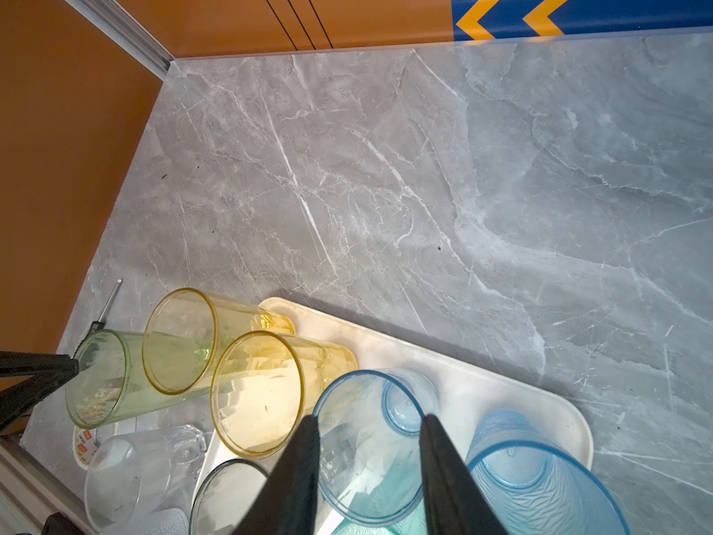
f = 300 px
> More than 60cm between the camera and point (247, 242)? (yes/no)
No
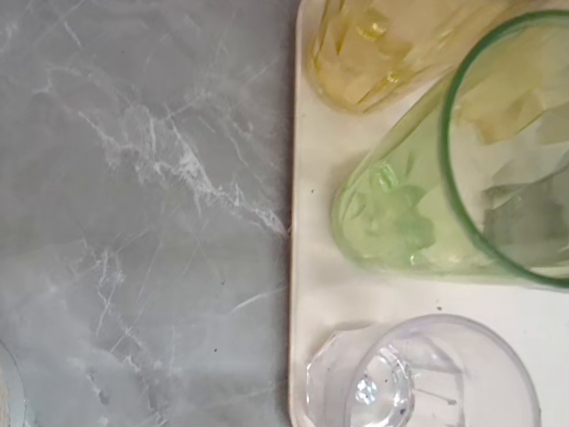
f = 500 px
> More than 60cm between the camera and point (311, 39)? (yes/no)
No
